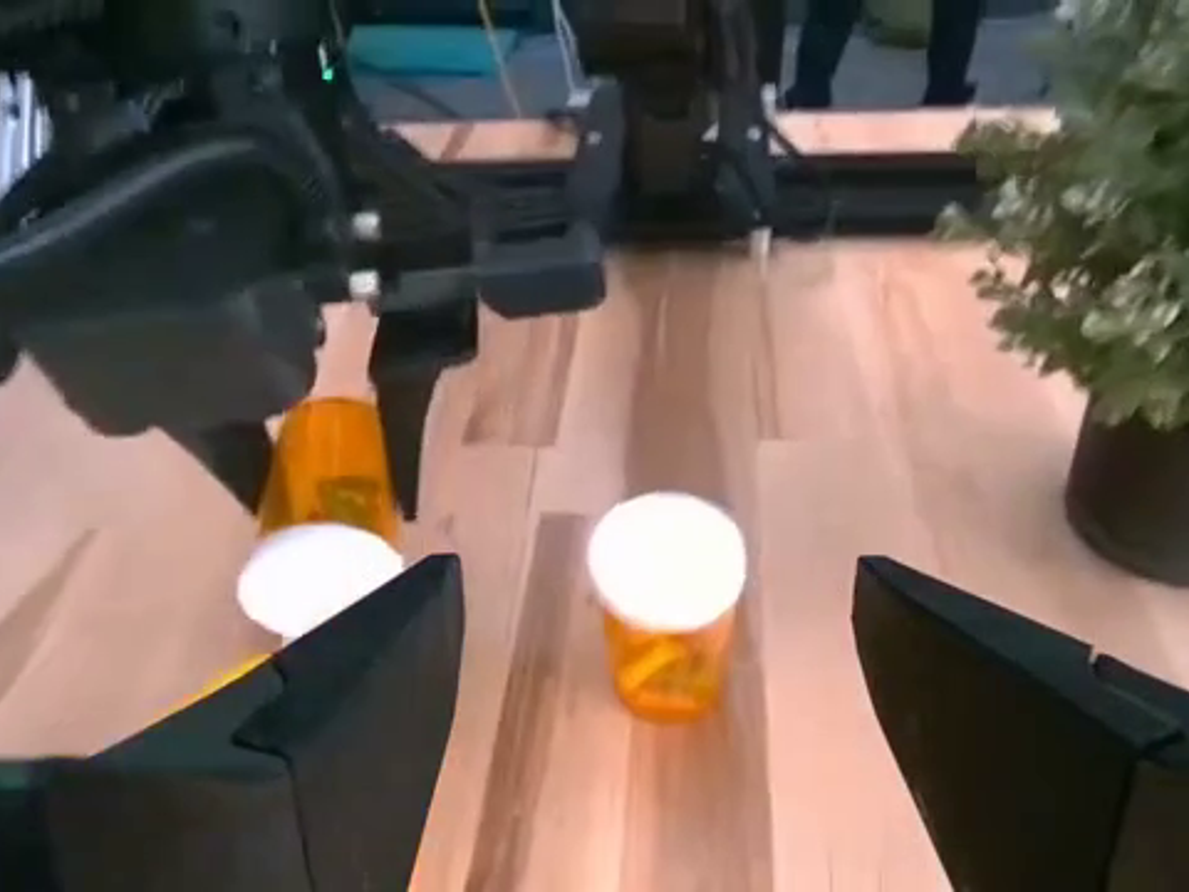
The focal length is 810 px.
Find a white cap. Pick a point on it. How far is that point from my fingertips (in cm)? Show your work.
Where the fingertips would meet: pixel (674, 586), depth ~ 10.9 cm
White cap: pixel (665, 556), depth ~ 23.0 cm
Ahead = object depth - fingertip depth = 23.0 - 10.9 = 12.1 cm
Right of the fingertips ~ 0.9 cm
Down from the fingertips ~ 1.2 cm
Straight-line distance = sqrt(ahead**2 + right**2 + down**2) = sqrt(12.1**2 + 0.9**2 + 1.2**2) = 12.2 cm
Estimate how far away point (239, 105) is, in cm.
17.7
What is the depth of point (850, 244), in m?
0.467
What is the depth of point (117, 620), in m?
0.307
